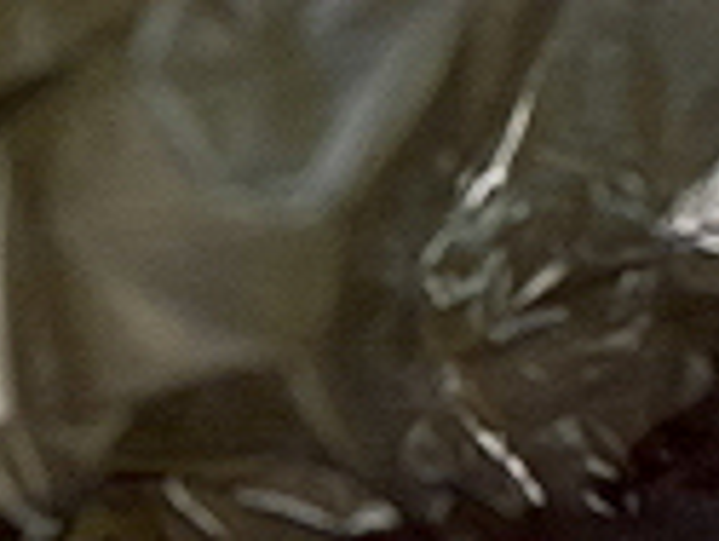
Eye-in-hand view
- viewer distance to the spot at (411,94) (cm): 12
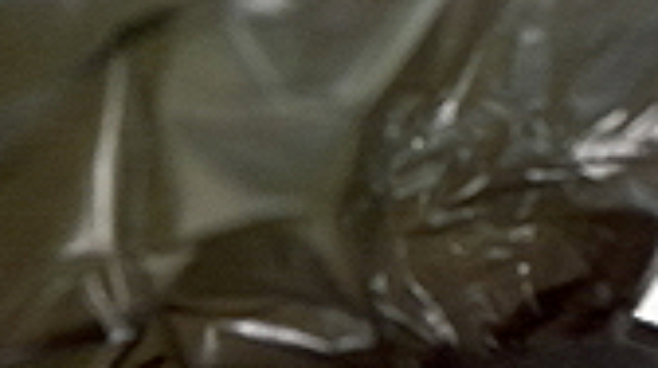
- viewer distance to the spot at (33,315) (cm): 9
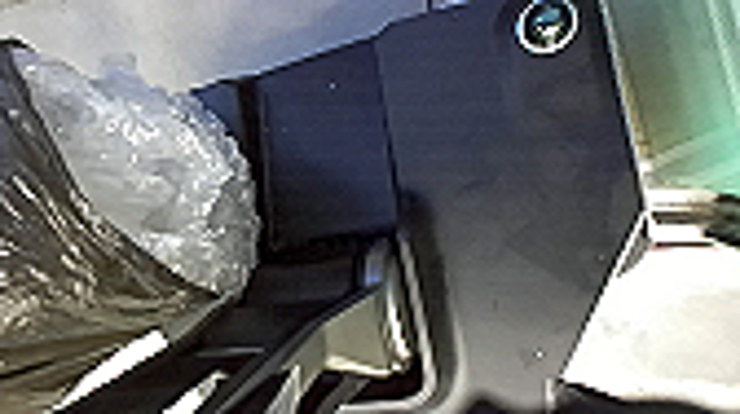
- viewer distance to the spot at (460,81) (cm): 41
